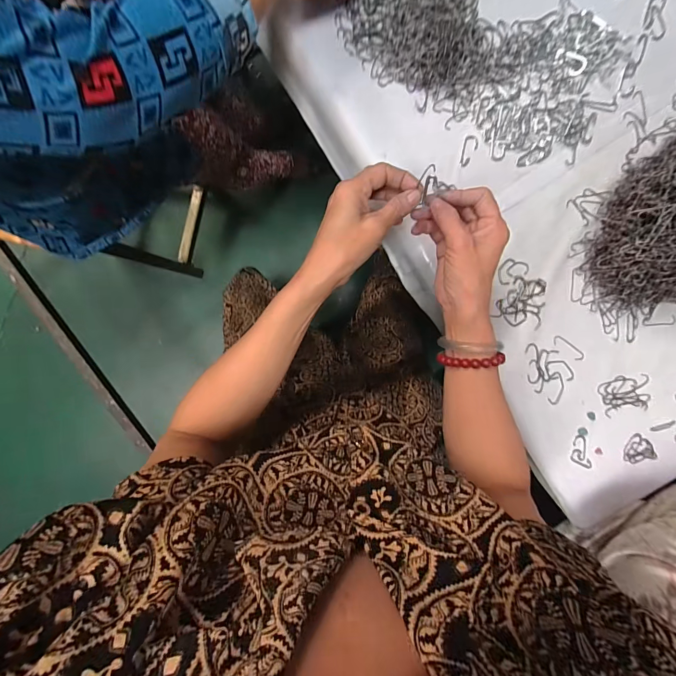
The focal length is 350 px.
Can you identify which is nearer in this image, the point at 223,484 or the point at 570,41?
the point at 223,484

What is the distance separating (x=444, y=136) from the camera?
16.60 inches

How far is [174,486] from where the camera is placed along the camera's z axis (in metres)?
0.254

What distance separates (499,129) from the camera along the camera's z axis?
1.375ft

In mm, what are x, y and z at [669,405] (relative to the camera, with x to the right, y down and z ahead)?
(451, 92, 474)

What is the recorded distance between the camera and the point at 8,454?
1241mm

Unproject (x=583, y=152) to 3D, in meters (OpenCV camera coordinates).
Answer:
(0.300, -0.226, 0.425)

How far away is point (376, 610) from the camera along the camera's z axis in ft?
0.651

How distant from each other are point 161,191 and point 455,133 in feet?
1.596

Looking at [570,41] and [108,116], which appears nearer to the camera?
[108,116]

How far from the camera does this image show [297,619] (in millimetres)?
172

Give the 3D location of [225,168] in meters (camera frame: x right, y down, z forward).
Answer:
(-0.237, -0.356, 0.732)

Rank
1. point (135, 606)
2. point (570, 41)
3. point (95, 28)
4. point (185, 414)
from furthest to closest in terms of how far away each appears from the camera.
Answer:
point (570, 41) → point (185, 414) → point (95, 28) → point (135, 606)

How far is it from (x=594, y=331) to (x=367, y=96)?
0.413m

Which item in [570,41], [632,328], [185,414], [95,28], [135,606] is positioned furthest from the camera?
[632,328]

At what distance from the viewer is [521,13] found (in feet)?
1.316

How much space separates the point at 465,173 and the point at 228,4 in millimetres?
295

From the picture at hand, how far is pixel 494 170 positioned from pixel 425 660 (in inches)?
18.58

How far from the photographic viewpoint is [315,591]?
7.34 inches

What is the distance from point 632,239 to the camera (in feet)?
1.264

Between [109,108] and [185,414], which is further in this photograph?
[185,414]

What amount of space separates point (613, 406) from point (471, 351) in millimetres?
283

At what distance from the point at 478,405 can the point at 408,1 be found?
45.5 cm
